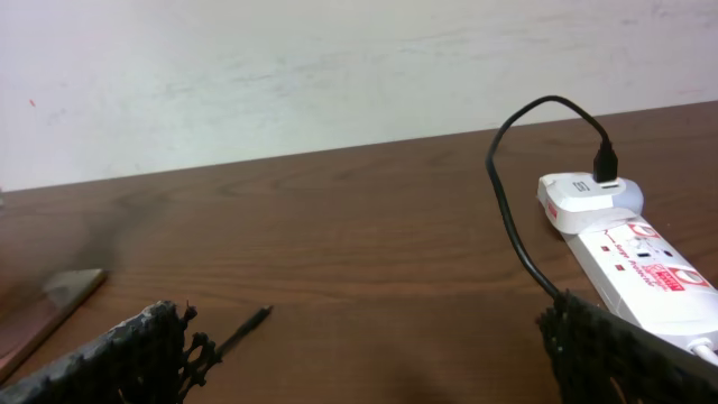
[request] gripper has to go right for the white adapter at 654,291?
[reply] Yes
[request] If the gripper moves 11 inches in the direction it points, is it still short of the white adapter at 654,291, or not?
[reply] No
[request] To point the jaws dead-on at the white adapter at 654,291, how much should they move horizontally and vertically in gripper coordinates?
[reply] 7.9 inches to the right / 3.4 inches down
